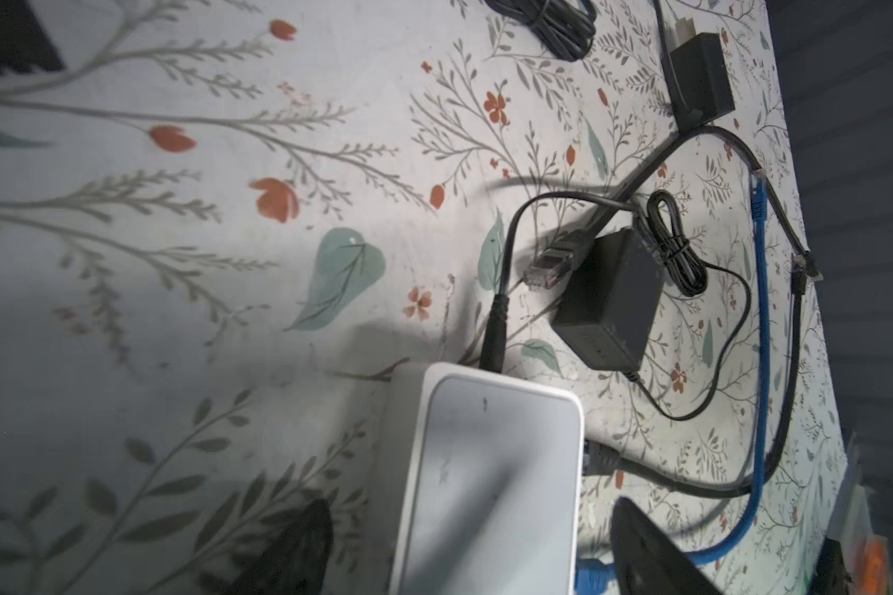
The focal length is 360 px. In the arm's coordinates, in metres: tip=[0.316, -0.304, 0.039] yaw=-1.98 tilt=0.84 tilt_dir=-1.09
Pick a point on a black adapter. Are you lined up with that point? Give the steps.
Black adapter: pixel (604, 317)
Going straight down, the gripper lands at: (461, 519)
Gap right in the picture ≈ 0.065 m
Gap up in the picture ≈ 0.056 m
Picture right, in the arm's axes = (cos(yaw), sin(yaw)) = (cos(-1.98), sin(-1.98)) = (-0.398, -0.917)
Picture up, in the arm's axes = (-sin(yaw), cos(yaw)) = (0.917, -0.398)
Move = gap right · picture right + gap up · picture up = 0.065 · (-0.398, -0.917) + 0.056 · (0.917, -0.398) = (0.025, -0.082) m
Goal = tip + move = (0.316, -0.304) + (0.025, -0.082) = (0.341, -0.386) m
Length of the move = √(0.025² + (-0.082)²) = 0.086 m
Lined up (within 0.02 m)? 0.086 ≥ 0.02, so no
